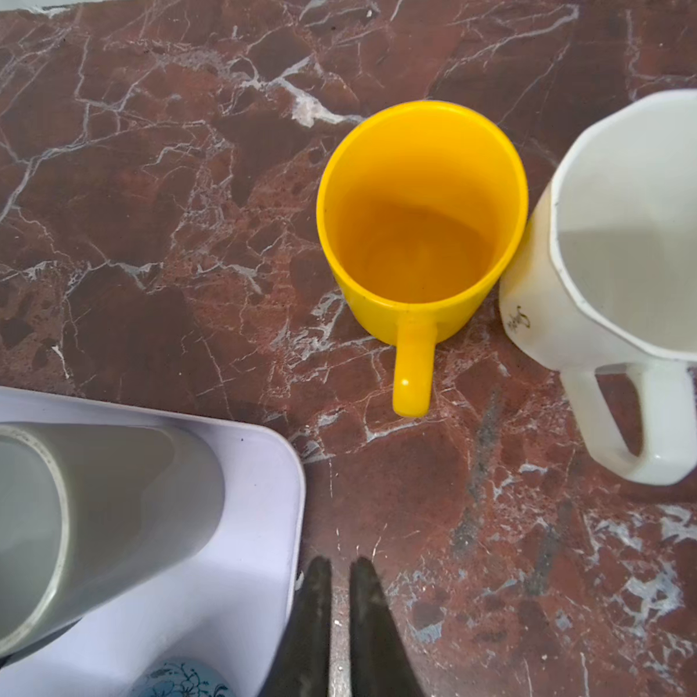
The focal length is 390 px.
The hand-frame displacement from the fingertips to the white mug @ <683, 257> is 150 millimetres right, 46 millimetres up and 102 millimetres forward.
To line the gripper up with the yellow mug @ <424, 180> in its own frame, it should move 49 millimetres right and 70 millimetres up.
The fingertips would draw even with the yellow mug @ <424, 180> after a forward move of 155 millimetres.
